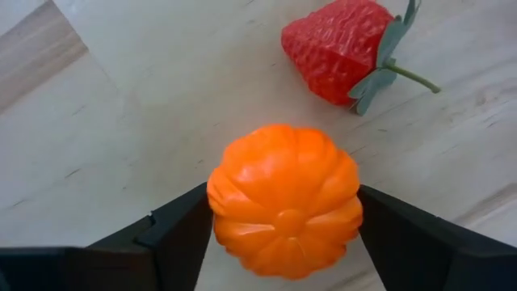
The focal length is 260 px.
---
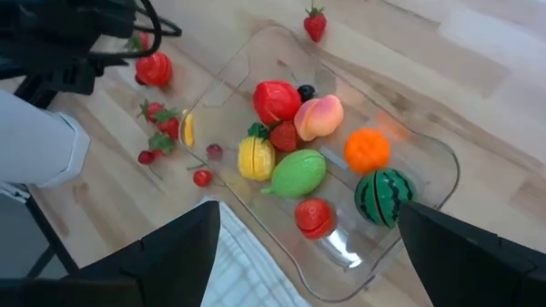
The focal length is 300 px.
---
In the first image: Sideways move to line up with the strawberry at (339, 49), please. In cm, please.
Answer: right by 1.3 centimeters
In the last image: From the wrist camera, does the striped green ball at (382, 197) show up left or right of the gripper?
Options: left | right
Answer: right
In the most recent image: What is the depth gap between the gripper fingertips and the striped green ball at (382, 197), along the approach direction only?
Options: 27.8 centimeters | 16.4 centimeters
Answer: 16.4 centimeters
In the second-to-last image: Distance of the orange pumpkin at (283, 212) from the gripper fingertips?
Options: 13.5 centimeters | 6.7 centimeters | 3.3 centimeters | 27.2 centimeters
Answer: 3.3 centimeters
